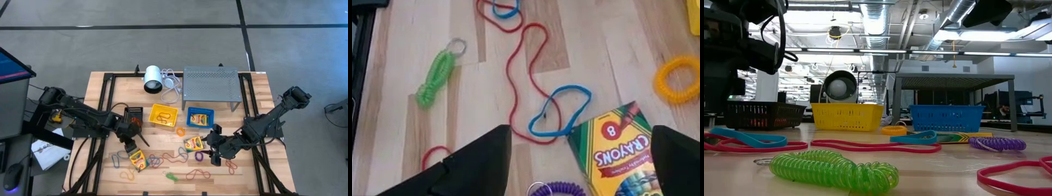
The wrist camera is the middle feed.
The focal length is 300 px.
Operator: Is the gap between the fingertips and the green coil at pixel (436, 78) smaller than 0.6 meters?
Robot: Yep
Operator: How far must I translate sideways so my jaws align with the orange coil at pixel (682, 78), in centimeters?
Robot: Right: 12.1 centimeters
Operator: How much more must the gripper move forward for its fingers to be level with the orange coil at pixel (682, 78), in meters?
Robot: Around 0.193 meters
